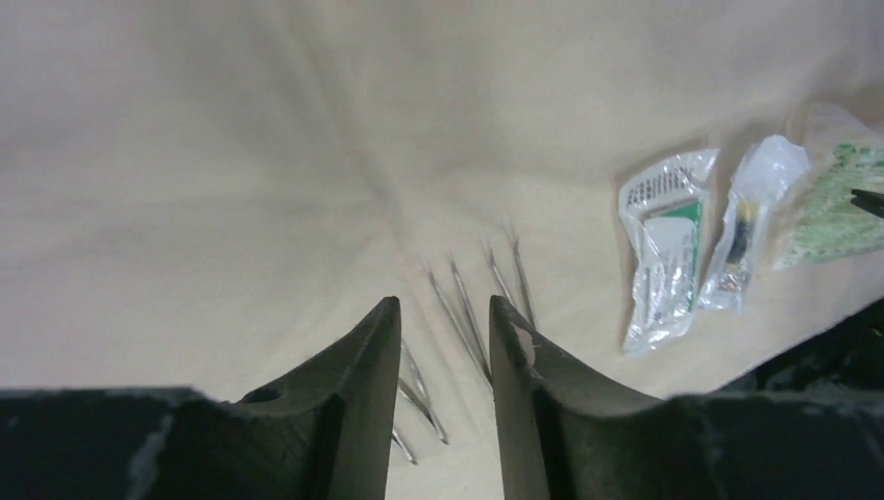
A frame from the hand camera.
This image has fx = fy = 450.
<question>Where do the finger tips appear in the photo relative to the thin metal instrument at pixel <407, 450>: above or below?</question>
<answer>above</answer>
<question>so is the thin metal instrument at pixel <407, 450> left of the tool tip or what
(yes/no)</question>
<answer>yes</answer>
